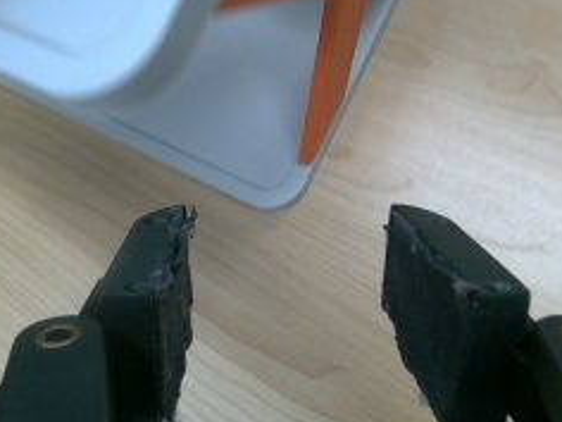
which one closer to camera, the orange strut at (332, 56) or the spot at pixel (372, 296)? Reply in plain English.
The orange strut at (332, 56), I think.
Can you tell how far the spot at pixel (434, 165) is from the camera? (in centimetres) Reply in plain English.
Looks like 25.9 cm.
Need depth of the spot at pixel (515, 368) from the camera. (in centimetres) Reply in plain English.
Somewhere near 7.4 cm.
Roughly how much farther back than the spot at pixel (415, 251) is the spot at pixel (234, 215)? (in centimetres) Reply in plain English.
19.1 cm farther.
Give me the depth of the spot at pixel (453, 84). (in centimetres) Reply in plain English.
Close to 26.1 cm.
